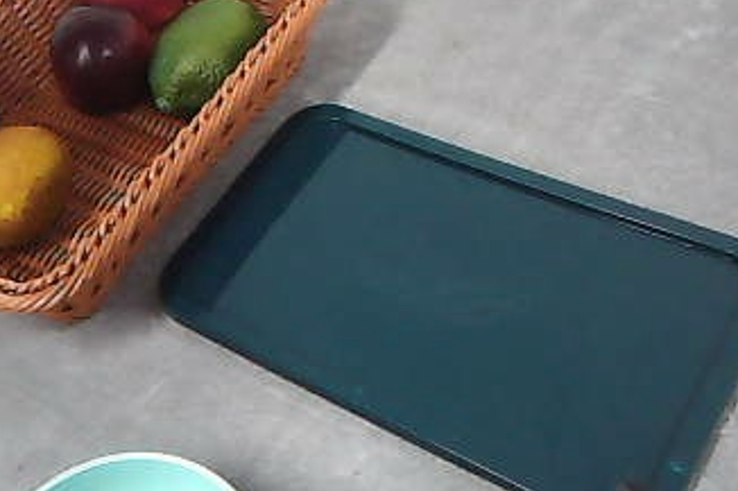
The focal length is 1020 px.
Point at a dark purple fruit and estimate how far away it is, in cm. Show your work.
Position in the image: (98, 44)
Edge pixels: (95, 114), (105, 8)
Apparent span = √((105 - 95)² + (114 - 8)²) = 106 px
Physical span ≈ 6.0 cm
Distance = focal length · physical span / apparent span = 1020 · 6.0 / 106 = 57.7 cm
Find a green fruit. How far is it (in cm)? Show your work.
Position in the image: (209, 37)
Edge pixels: (154, 102), (240, 0)
Apparent span = √((240 - 154)² + (102 - 0)²) = 133 px
Physical span ≈ 7.5 cm
Distance = focal length · physical span / apparent span = 1020 · 7.5 / 133 = 57.5 cm
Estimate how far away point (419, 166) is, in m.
0.548
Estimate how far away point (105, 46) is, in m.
0.565
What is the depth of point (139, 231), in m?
0.531
